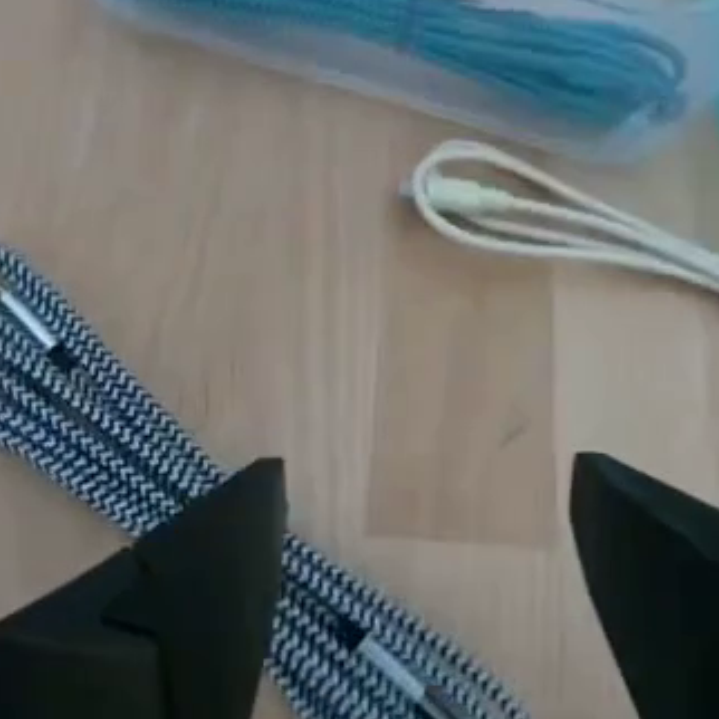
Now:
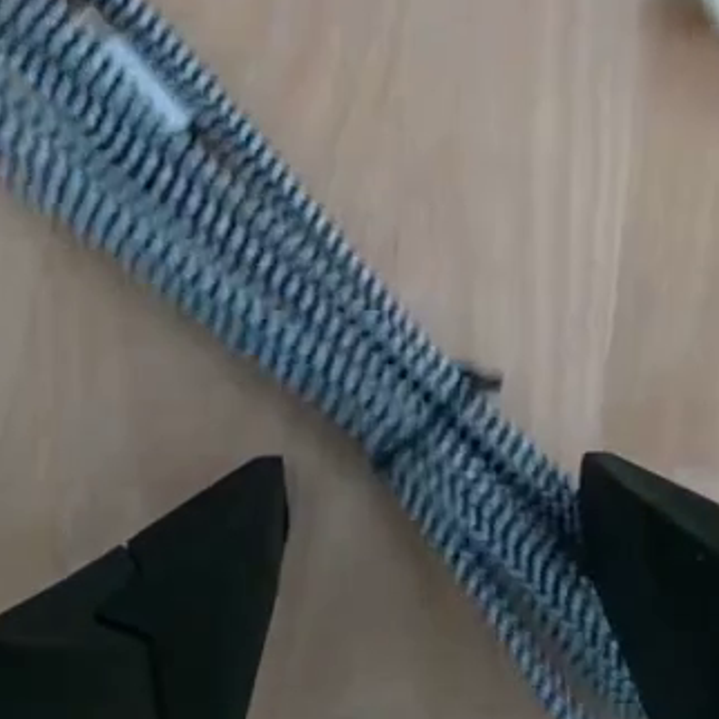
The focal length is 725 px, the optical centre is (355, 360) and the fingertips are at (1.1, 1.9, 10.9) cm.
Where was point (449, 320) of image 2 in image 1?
[249, 443]
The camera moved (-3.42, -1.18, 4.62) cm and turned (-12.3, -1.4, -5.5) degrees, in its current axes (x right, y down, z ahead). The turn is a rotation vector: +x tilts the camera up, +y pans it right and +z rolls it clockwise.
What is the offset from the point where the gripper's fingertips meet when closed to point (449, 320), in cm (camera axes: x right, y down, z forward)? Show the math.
Same point in image 1: (249, 443)
Lens distortion: small
Corrected for the turn = (249, 443) rotated by (12.3, 1.4, 5.5) degrees = (267, 277)
Shift in x = 267 - 449 = -182 px
Pixels from centre = 267 - 355 = -88 px
Depth = (focal length * move right - pixels from centre * move ahead) / shift = (725 * (-3.42) - (-88) * 4.62) / (-182) = (-2479.5 - (-406.56)) / (-182) = -2072.94 / (-182) = 11.4 cm
Right of the camera = (x - centre x) * depth / focal length = (449 - 355) * 11.4 / 725 = 1.5 cm
Down from the camera = (y - centre y) * depth / focal length = (320 - 360) * 11.4 / 725 = -0.6 cm
Offset = (right, down, depth) - fingertips = (1.5, -0.6, 11.4) - (1.1, 1.9, 10.9) = (0.4, -2.5, 0.5) cm
Between the fingers? no
